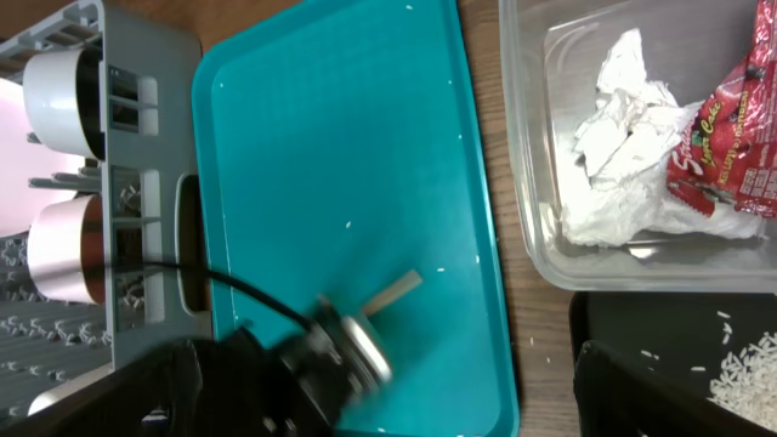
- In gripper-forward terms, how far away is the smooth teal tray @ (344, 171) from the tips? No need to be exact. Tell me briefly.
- 0.27 m ahead.
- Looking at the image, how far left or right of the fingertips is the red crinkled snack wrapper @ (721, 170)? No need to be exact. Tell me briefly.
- About 0.17 m to the right, I think.
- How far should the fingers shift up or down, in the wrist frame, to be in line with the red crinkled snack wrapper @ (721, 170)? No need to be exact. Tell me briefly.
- Roughly 0.01 m up.
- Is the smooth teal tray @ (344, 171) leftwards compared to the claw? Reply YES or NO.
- YES.
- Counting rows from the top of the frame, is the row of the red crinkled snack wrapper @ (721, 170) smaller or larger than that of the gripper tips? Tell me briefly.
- The row number is smaller for the red crinkled snack wrapper @ (721, 170).
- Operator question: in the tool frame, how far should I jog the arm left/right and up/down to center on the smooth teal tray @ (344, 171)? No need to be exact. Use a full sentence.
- Move the gripper 0.04 m to the left and 0.04 m down.
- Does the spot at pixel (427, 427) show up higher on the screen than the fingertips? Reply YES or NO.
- NO.
